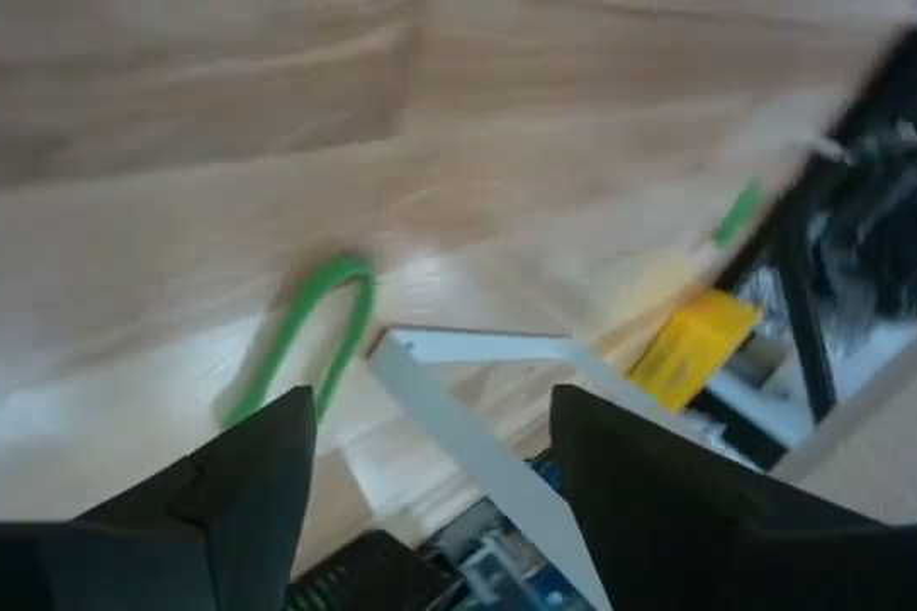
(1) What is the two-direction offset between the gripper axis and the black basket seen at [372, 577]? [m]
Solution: Left: 0.020 meters, down: 0.180 meters.
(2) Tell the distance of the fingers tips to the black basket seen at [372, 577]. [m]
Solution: 0.224 meters.
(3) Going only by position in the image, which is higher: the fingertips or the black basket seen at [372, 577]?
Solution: The fingertips.
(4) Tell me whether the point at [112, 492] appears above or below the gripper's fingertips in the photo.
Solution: Below.
